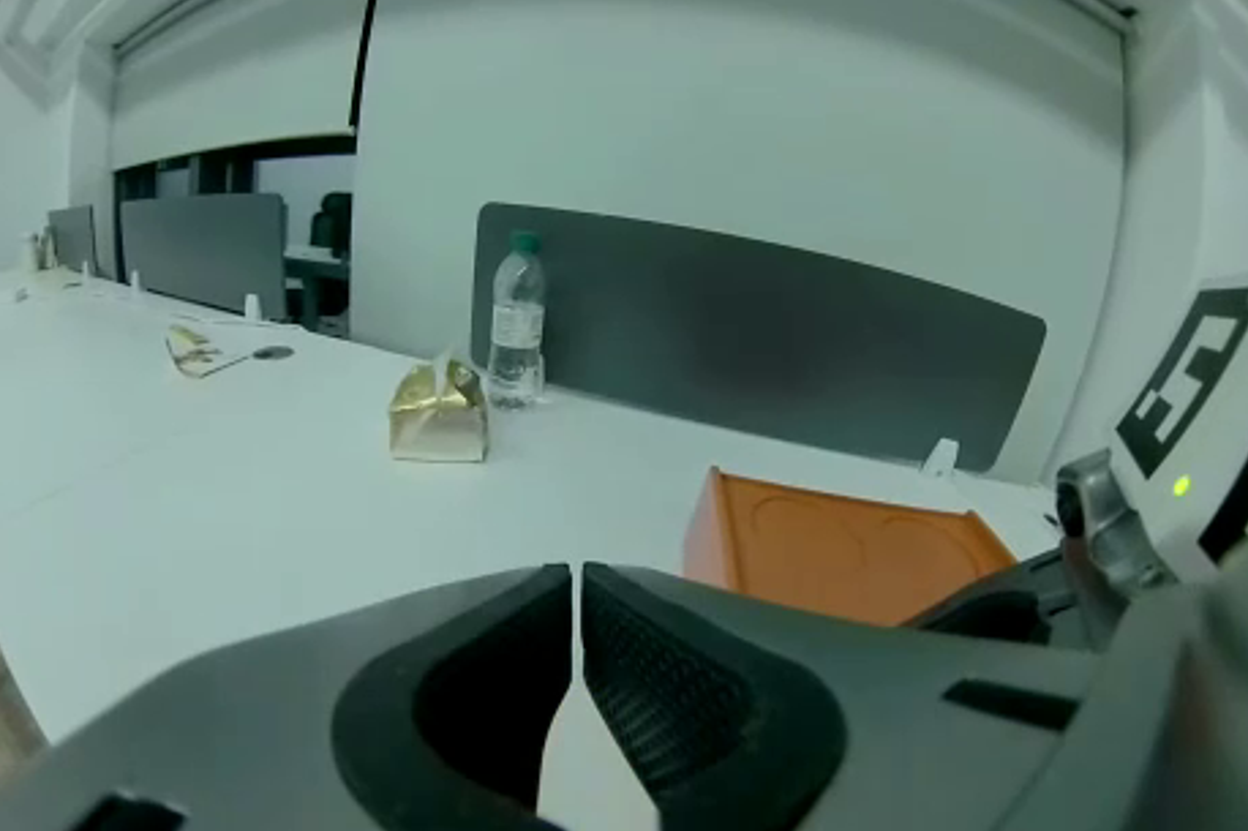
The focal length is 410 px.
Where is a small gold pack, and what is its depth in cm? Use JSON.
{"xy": [440, 415], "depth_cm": 38.0}
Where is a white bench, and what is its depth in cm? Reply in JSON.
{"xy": [235, 472], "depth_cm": 31.4}
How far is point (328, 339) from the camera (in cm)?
67.7
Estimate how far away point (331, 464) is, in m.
0.358
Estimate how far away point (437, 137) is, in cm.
79.0
